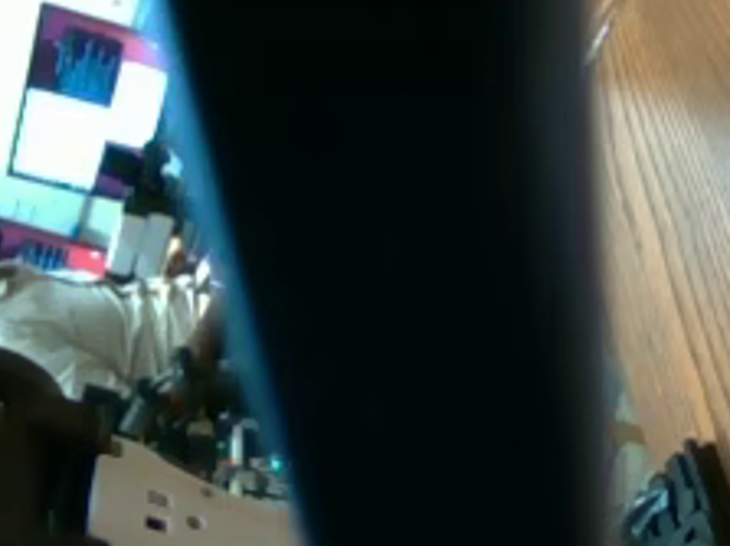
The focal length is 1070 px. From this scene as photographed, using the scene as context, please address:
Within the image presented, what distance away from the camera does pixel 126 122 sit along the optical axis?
3007mm

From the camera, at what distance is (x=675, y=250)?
0.687 m

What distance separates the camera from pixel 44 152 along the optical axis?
2.996m

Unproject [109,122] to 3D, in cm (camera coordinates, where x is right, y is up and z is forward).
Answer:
(-68.0, 40.7, 300.5)

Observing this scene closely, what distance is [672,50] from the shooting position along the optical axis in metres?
0.759

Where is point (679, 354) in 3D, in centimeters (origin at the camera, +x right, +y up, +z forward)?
(20.0, -5.2, 65.3)

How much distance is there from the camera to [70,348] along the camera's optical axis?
185.0cm

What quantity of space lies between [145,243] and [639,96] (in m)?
2.046

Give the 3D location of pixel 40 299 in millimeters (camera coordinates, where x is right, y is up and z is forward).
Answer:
(-556, -48, 1930)

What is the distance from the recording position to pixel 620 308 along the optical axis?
2.424 ft

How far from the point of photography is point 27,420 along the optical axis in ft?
1.159

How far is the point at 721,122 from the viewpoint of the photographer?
0.674 m

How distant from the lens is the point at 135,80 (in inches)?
118.84
